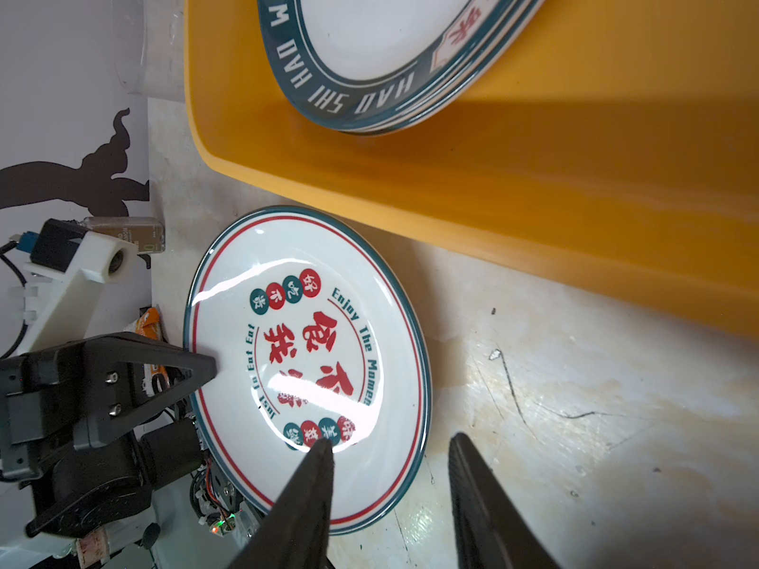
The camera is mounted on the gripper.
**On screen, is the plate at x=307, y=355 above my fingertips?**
yes

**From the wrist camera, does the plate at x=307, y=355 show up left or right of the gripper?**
left

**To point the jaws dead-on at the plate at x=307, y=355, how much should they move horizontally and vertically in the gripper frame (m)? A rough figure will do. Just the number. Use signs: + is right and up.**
[-0.06, -0.06]

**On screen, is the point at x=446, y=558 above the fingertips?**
no

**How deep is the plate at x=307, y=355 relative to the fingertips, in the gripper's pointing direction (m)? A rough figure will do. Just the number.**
0.11

